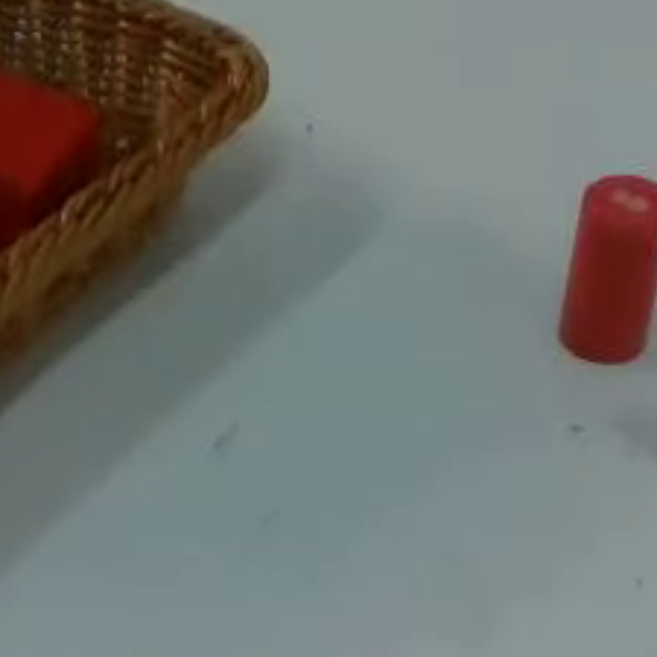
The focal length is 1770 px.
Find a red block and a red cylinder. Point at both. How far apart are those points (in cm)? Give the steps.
Red block: at (10, 144), depth ≈ 60.3 cm
Red cylinder: at (626, 214), depth ≈ 56.7 cm
Difference across the image ≈ 19.9 cm
Depth difference = 60.3 − 56.7 = 3.6 cm
Total distance = √(difference across the image² + depth difference²) = √(19.9² + 3.6²) = 20.2 cm
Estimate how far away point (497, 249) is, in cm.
65.2
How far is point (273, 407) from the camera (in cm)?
59.5
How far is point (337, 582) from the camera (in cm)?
53.7
